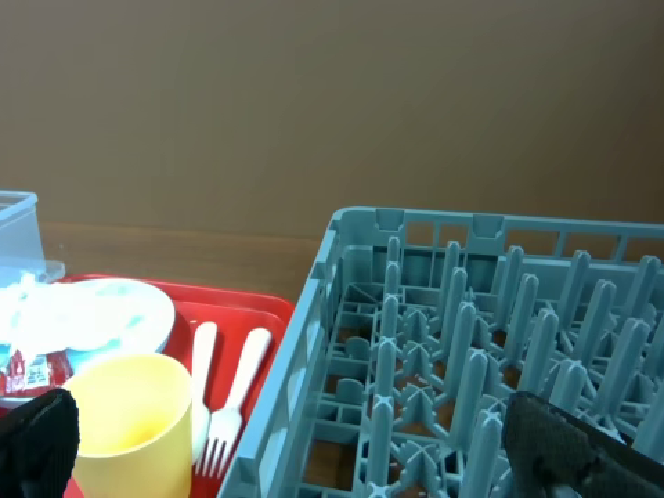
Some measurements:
How much more distant from the viewpoint is the spot at pixel column 500, row 325 than the spot at pixel column 318, row 432, in centimetres? -> 11.9 centimeters
What depth does the camera see the spot at pixel column 97, row 266 at, in centimetres? -> 55.3 centimeters
From where the camera sits, does the spot at pixel column 233, row 233 lie nearer than the spot at pixel column 652, row 40? -> no
How far does the camera sit from the spot at pixel column 264, row 29, in centimetres? -> 53.8 centimeters
Does the spot at pixel column 58, row 93 sit beyond the 20 centimeters mark from the camera? -> yes
